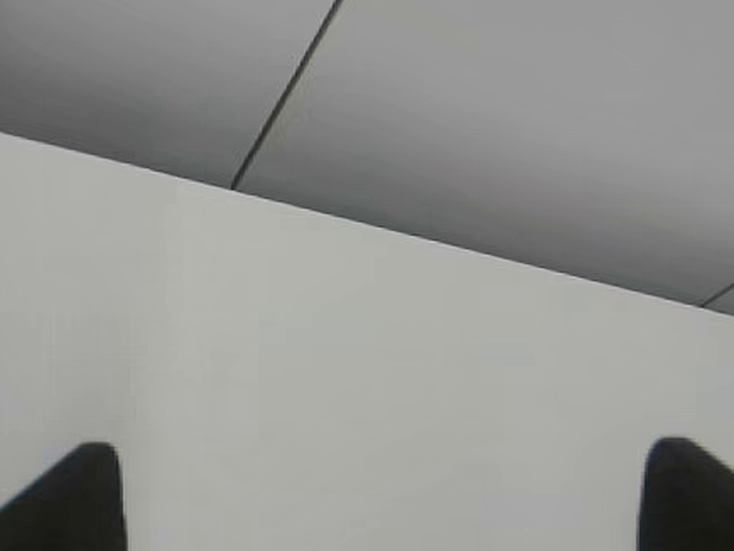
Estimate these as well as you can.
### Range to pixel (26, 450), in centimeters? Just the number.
32.0

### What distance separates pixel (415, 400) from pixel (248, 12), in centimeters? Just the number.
21.5

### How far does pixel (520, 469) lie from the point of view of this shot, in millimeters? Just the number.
424

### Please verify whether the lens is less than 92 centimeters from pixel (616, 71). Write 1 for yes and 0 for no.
1

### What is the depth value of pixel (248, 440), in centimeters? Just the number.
36.4

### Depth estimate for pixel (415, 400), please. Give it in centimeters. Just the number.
41.7

